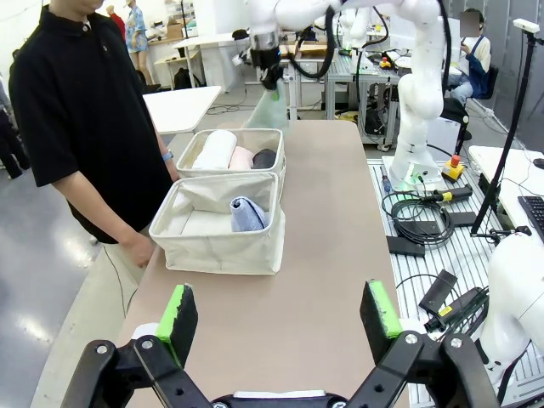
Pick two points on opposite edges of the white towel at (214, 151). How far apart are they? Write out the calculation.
True span ~ 8.5 cm
Edges: (203, 147), (230, 157)
Span in the image = sqrt((230 - 203)**2 + (157 - 147)**2) = 29 px
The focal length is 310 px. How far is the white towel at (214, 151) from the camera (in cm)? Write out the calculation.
Depth = focal length * true span / span in the image = 310 * 8.5 / 29 = 90.9 cm
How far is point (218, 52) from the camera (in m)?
3.92
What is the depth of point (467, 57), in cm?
223.2
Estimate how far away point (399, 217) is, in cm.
99.1
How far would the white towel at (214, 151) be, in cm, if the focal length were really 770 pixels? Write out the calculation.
Depth = focal length * true span / span in the image = 770 * 8.5 / 29 = 225.7 cm
